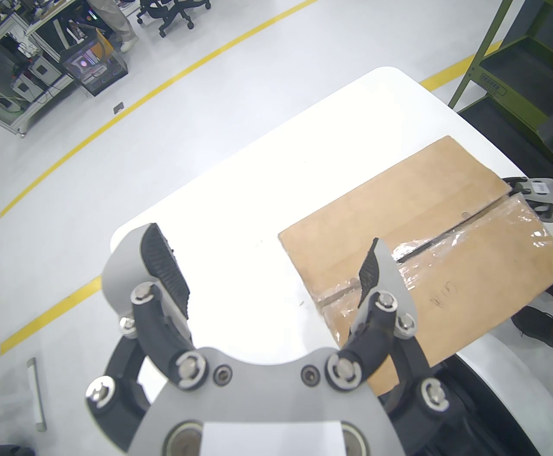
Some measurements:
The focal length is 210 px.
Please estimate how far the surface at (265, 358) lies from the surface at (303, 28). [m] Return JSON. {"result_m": 2.27}
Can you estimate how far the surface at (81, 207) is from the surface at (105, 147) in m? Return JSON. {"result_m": 0.57}
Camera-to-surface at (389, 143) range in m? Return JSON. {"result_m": 0.50}
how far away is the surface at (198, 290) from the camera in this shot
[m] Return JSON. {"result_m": 0.51}
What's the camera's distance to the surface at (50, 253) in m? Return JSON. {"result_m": 1.53}
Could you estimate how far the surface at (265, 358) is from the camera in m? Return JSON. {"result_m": 0.43}
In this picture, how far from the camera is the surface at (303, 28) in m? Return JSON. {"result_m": 1.60}
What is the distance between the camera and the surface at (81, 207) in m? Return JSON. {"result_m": 1.59}
